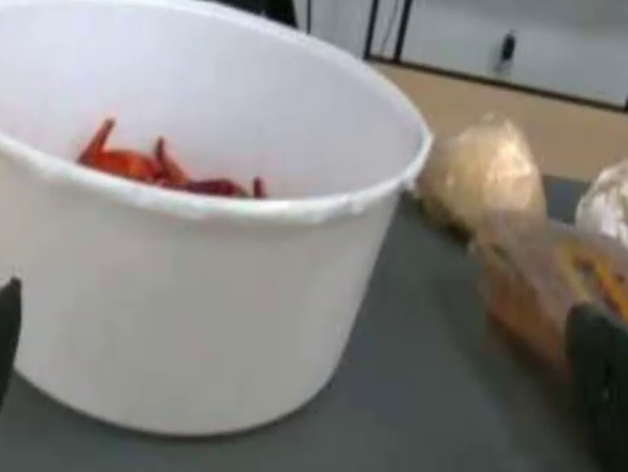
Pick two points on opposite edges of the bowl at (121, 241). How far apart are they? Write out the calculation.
Real span ≈ 21.1 cm
Endpoints: (64, 404), (207, 4)
Span in the image = √((207 − 64)² + (404 − 4)²) = 425 px
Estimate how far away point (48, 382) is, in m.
0.285
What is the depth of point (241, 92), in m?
0.410
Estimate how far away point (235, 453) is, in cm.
29.3
